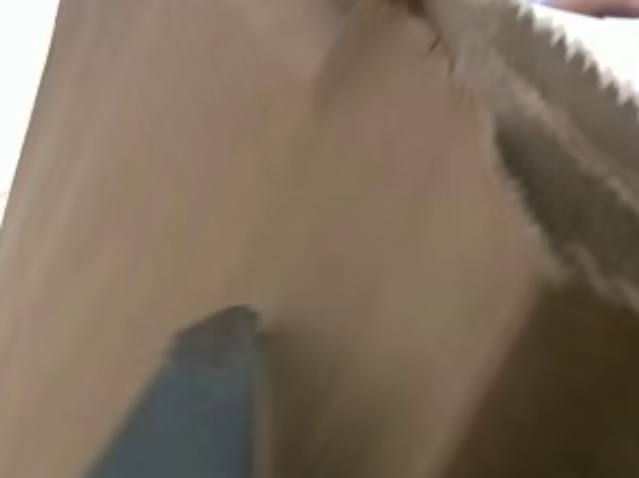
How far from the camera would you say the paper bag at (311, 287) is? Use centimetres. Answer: 8.6
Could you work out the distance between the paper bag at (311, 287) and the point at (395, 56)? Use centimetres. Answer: 2.3
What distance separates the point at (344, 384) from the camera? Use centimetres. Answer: 7.6
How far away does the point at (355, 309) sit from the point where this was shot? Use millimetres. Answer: 78
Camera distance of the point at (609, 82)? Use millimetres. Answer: 73
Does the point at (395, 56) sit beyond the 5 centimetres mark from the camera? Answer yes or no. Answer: yes
